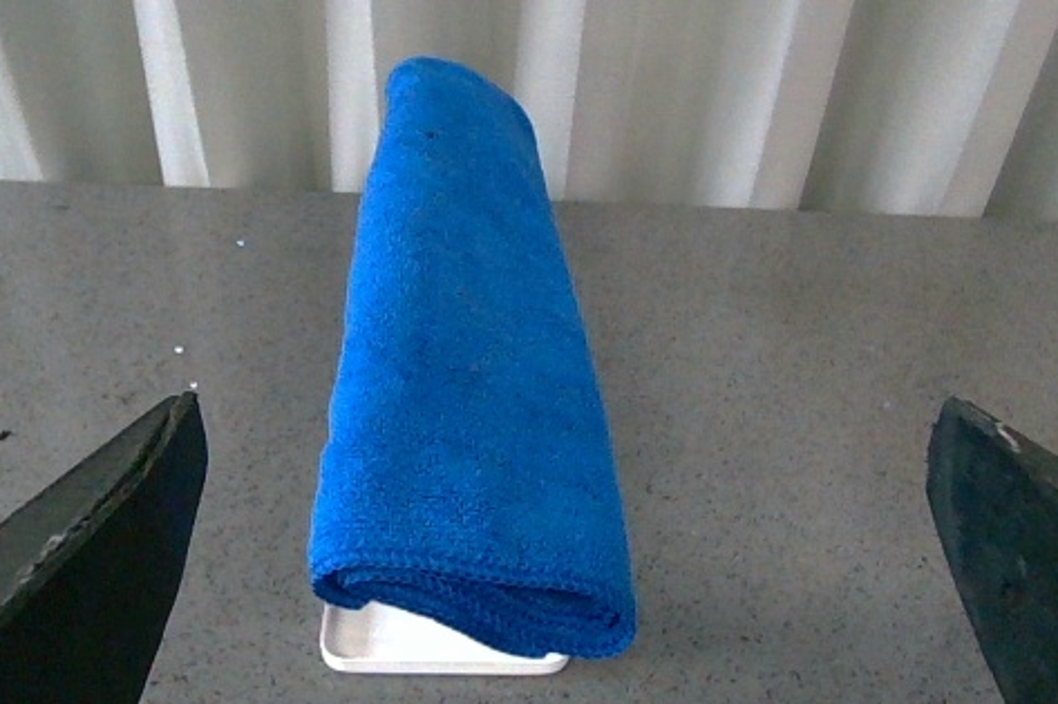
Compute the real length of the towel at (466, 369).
30.9 cm
